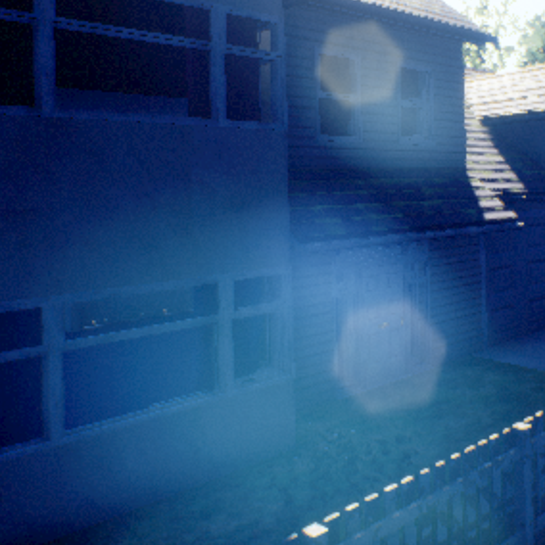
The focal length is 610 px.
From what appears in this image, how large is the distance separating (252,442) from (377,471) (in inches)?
67.3

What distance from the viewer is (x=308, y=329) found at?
10.5m

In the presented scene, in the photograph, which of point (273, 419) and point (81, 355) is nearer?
point (273, 419)

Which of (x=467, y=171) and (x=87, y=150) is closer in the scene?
(x=87, y=150)

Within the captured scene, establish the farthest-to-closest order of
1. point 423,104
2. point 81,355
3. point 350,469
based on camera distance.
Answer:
1. point 81,355
2. point 423,104
3. point 350,469

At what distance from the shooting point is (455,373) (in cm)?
1190

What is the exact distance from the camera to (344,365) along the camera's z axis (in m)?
11.4

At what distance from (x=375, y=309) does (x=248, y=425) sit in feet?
12.4

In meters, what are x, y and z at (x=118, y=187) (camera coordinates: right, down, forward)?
(-1.71, -1.02, 7.35)

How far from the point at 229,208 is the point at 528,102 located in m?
10.6

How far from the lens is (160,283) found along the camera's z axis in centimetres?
775

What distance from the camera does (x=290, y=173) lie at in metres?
9.93

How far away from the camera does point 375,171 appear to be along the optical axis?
11019mm

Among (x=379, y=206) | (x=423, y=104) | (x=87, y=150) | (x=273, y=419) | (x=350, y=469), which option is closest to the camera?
(x=87, y=150)

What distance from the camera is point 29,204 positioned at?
6872 mm

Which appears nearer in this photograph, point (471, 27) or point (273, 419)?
point (273, 419)

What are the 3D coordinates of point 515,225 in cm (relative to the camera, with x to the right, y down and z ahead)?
(474, -91, 1135)

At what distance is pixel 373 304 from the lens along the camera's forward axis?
1139 cm

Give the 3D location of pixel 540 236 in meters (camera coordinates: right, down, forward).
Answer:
(6.69, -0.88, 14.47)

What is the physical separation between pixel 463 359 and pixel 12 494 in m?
8.68

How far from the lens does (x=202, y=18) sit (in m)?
8.13

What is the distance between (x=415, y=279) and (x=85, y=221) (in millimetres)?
6804

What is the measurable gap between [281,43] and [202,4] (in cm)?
124
